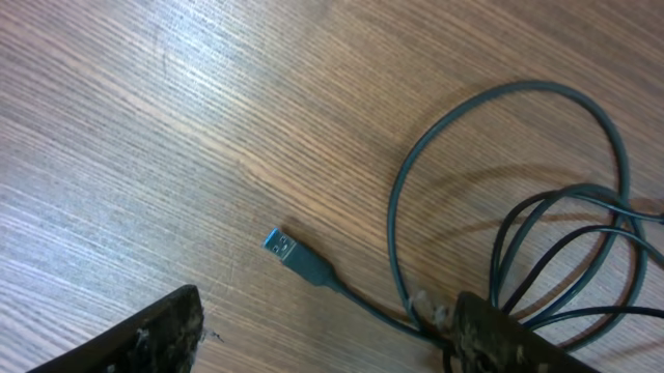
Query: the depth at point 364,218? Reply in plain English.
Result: Maybe 18.1 centimeters.
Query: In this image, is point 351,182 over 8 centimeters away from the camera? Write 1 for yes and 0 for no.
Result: 1
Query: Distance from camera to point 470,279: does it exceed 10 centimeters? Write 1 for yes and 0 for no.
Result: 1
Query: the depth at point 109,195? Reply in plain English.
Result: Close to 17.4 centimeters.
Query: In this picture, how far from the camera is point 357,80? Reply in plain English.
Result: It's roughly 16.9 centimeters from the lens.
